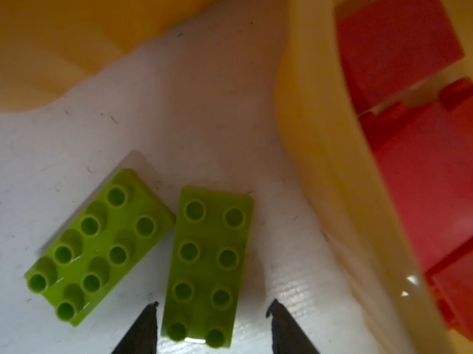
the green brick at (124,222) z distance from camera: 0.096 m.
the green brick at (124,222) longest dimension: 0.065 m.
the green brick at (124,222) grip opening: 0.031 m.
